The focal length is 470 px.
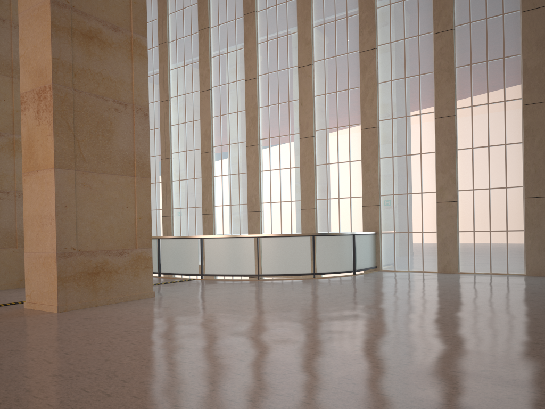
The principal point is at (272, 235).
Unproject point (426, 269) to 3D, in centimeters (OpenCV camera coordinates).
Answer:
(657, 144, 2008)

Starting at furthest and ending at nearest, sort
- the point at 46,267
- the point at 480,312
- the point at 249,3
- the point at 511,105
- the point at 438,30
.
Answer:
the point at 249,3 → the point at 438,30 → the point at 511,105 → the point at 46,267 → the point at 480,312

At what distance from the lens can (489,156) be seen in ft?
61.1

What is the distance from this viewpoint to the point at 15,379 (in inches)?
242

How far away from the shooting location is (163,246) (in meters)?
20.1

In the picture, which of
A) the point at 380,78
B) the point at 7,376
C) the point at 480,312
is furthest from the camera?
the point at 380,78

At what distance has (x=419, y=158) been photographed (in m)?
20.2

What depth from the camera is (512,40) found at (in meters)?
18.1

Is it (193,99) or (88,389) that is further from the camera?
(193,99)

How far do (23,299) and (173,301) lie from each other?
4.78m

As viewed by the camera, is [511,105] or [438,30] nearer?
[511,105]

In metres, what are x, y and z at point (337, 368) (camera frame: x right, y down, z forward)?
(0.87, 1.80, 6.37)

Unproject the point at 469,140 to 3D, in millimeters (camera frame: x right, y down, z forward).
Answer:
(7943, -3838, 19023)

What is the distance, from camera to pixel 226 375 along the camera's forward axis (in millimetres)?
6163

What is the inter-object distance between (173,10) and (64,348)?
84.0ft

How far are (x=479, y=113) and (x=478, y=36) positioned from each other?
3043mm

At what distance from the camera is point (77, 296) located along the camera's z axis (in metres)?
11.9

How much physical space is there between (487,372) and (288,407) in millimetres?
2799

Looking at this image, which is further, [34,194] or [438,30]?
[438,30]

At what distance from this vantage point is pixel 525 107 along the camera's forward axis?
1776 centimetres

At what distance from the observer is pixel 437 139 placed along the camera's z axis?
64.3ft

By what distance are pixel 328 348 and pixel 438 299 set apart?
19.5 ft

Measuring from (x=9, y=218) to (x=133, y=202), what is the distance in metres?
6.60
